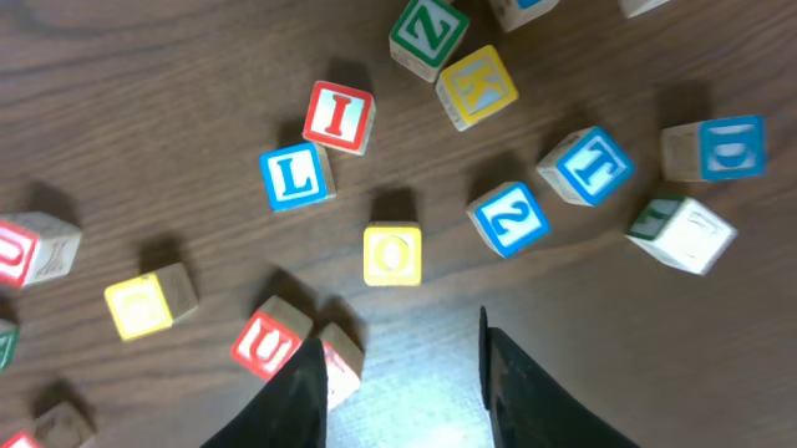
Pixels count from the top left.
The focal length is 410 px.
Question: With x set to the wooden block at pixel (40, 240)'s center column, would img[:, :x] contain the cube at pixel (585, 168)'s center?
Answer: No.

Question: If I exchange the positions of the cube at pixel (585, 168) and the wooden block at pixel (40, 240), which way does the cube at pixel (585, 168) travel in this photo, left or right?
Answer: Left.

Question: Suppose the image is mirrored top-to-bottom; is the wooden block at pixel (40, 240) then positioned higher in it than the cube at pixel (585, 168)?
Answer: Yes.

